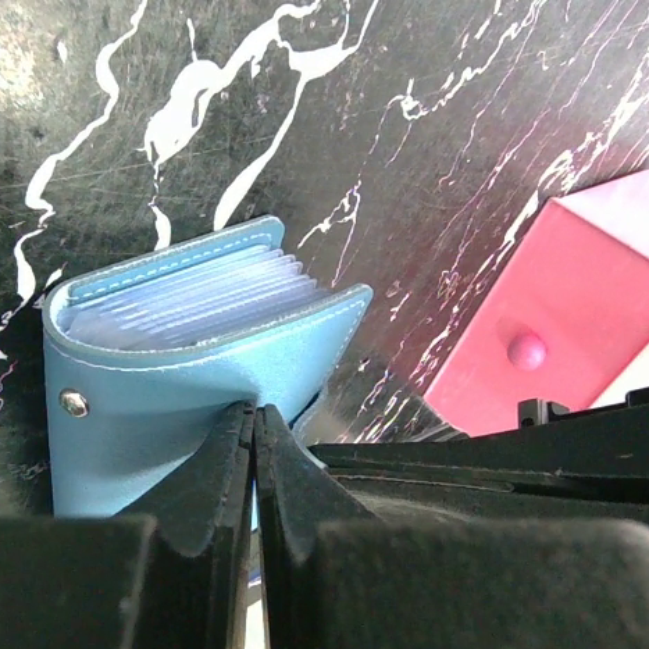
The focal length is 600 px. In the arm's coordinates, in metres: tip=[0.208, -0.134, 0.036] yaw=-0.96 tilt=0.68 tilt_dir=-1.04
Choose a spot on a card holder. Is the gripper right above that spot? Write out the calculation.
Card holder: pixel (168, 368)
Where the gripper would land: (185, 339)
Gap right in the picture ≈ -0.018 m
Gap up in the picture ≈ 0.031 m, ignoring height (the point only appears below the landing spot because of the viewpoint)
Picture right, in the arm's axes = (cos(yaw), sin(yaw)) = (cos(-0.96), sin(-0.96)) = (0.574, -0.819)
Picture up, in the arm's axes = (-sin(yaw), cos(yaw)) = (0.819, 0.574)
Move = gap right * picture right + gap up * picture up = -0.018 * (0.574, -0.819) + 0.031 * (0.819, 0.574) = (0.015, 0.033) m
New position = tip + move = (0.208, -0.134) + (0.015, 0.033) = (0.223, -0.101) m
Length of the move = sqrt(0.015^2 + 0.033^2) = 0.036 m
Lined up (within 0.02 m)? 0.036 >= 0.02, so no
